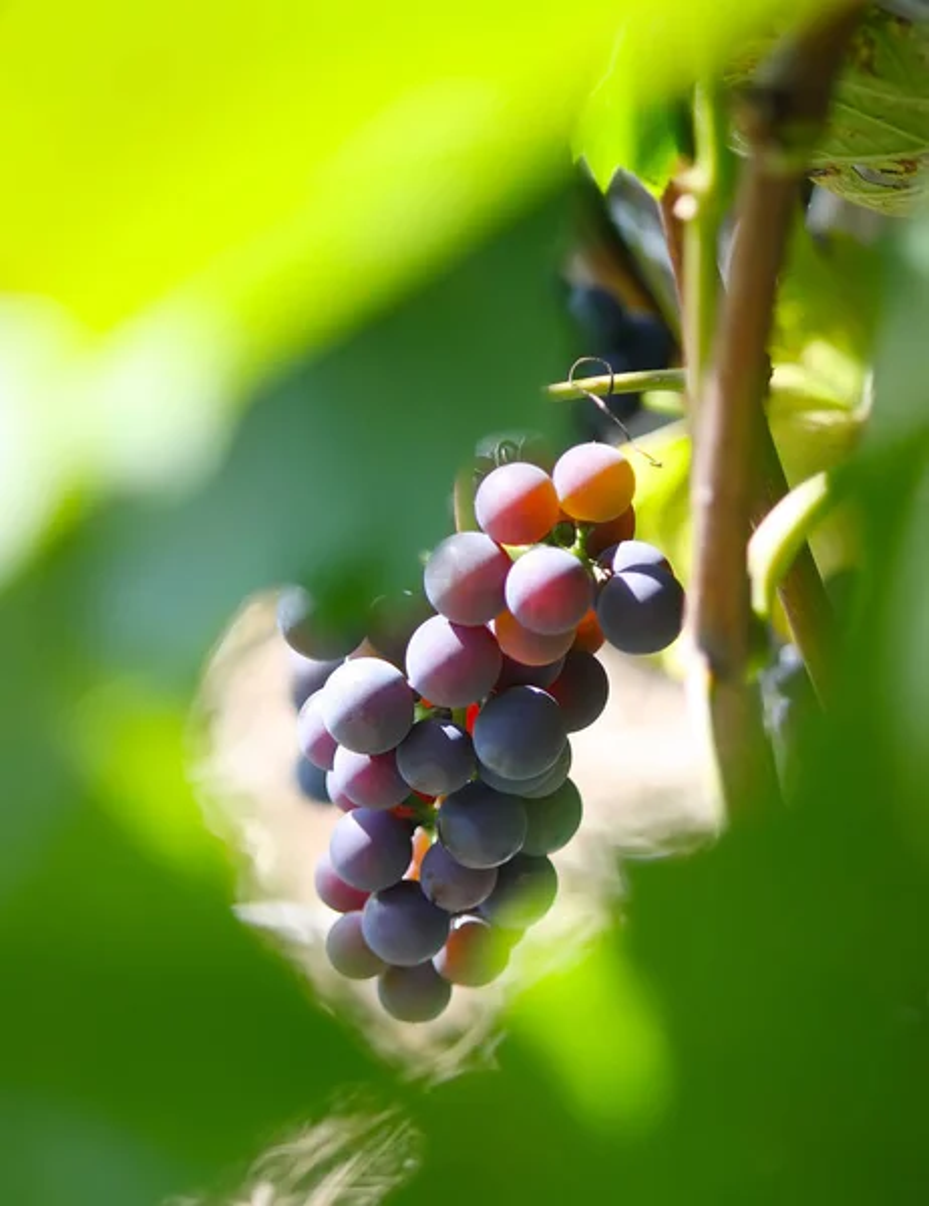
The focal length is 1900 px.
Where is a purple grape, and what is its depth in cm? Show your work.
Pixel: (366, 706)
Edges: (352, 658), (383, 752)
Span in pixels = sqrt((383 - 352)^2 + (752 - 658)^2) = 99 px
Physical span ≈ 1.7 cm
Depth = focal length * physical span / span in pixels = 1900 * 1.7 / 99 = 32.6 cm
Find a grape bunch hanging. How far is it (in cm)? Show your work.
Pixel: (471, 722)
Edges: (383, 1003), (584, 445)
Span in pixels = sqrt((584 - 383)^2 + (1003 - 445)^2) = 593 px
Physical span ≈ 10.3 cm
Depth = focal length * physical span / span in pixels = 1900 * 10.3 / 593 = 33.0 cm
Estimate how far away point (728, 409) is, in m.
0.230
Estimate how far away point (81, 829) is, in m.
0.177
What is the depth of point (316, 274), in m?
0.167
